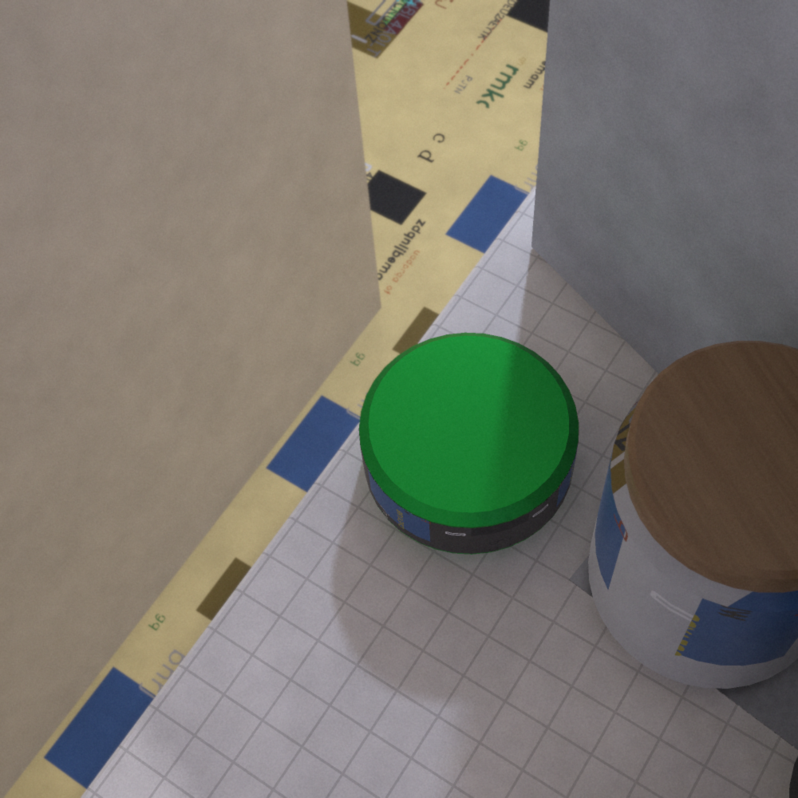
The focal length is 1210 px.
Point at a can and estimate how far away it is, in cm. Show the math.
Pixel: (468, 442)
Edges: (468, 333), (468, 554)
Size in pixels = 554 - 333 = 221 px
Actual size: about 8.8 cm
Distance from the camera = focal length * actual size / size in pixels = 1210 * 8.8 / 221 = 48.2 cm
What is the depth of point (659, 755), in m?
0.43
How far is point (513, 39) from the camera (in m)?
1.48
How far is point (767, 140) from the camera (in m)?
0.36
